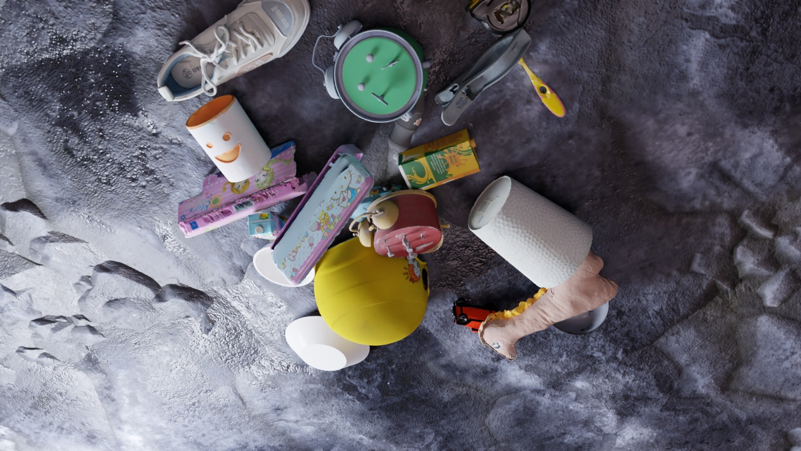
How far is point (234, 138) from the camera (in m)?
0.82
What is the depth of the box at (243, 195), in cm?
92.5
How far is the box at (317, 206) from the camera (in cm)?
88.0
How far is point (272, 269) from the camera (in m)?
1.00
